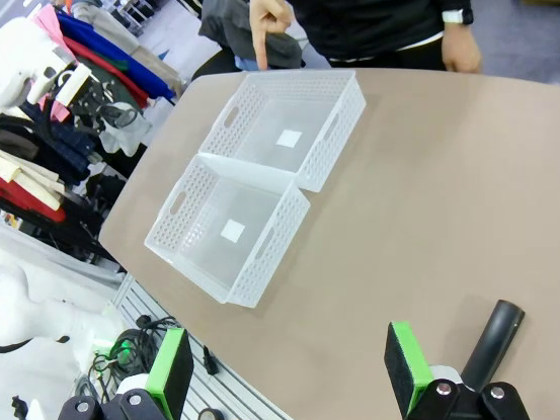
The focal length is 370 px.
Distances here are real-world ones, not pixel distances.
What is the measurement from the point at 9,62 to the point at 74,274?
5.772 feet

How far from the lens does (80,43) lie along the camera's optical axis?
1.659 m

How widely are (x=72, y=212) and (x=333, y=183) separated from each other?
2.269 metres

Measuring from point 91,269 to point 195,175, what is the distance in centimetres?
195.3

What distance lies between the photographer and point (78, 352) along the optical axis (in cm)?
86.2

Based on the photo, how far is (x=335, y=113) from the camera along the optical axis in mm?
561

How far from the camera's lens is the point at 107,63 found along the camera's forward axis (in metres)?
1.727

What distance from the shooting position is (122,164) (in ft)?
7.014

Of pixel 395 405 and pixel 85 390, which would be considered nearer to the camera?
pixel 395 405

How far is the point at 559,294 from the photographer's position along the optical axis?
0.323 meters

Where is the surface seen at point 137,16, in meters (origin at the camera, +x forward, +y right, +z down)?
(5.633, -2.541, -3.486)

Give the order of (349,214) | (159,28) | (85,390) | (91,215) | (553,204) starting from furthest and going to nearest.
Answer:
(159,28) → (91,215) → (85,390) → (349,214) → (553,204)

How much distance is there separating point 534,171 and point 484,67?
5.034ft

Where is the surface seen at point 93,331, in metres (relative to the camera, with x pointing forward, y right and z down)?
(0.884, -0.513, 0.327)

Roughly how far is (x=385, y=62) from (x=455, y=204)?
0.441m

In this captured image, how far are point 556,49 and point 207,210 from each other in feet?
6.040

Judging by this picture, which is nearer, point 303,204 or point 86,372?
point 303,204

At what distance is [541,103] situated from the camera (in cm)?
43.0

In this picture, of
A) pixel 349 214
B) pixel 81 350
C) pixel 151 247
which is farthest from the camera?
pixel 81 350

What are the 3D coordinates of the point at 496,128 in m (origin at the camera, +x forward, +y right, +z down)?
(0.461, 0.312, -0.122)

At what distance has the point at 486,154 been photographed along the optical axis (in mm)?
454

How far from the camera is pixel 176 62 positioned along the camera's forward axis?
4.160m
